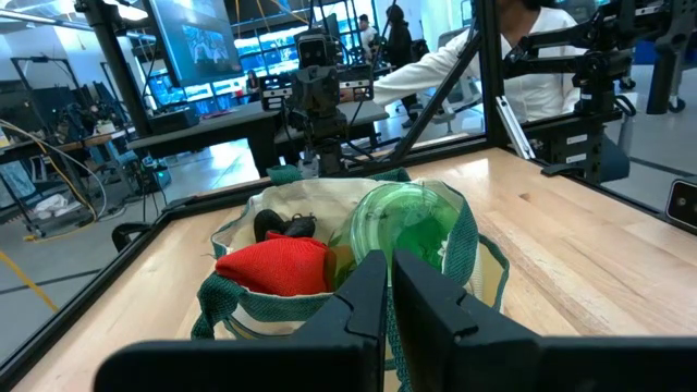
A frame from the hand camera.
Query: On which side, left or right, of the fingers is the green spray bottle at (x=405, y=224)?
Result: Right.
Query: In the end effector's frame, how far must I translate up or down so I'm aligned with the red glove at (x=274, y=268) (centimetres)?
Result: 4.6 cm down.
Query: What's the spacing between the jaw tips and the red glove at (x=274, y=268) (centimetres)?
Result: 10.0 cm.
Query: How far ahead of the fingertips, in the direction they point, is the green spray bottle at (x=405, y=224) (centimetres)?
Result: 7.1 cm.
